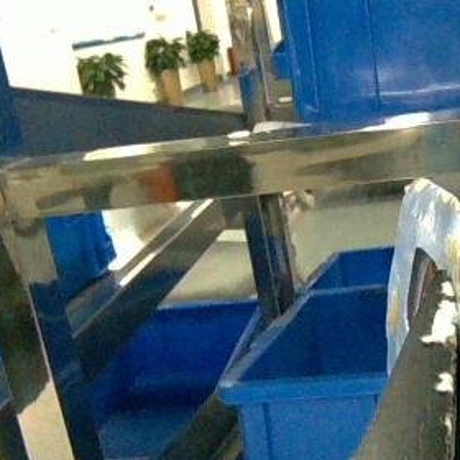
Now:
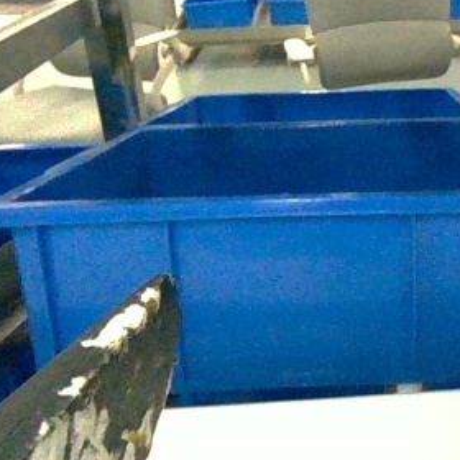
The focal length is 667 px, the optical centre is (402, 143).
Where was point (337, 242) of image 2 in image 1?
out of view
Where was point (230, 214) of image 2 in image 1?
hidden
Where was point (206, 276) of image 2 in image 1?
hidden
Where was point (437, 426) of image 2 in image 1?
out of view
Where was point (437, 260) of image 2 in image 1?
out of view
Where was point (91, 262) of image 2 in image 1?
[306, 435]
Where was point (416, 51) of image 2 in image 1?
out of view
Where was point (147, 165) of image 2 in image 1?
[315, 328]
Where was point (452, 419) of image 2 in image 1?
out of view
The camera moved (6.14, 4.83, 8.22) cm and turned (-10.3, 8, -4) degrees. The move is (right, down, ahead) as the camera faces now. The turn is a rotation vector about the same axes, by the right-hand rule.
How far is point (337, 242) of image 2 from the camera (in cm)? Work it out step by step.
In image 1: out of view, so can't triangulate
Estimated depth ≈ 51.2 cm
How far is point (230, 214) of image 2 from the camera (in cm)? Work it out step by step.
In image 1: hidden, so can't triangulate
Estimated depth ≈ 49.4 cm
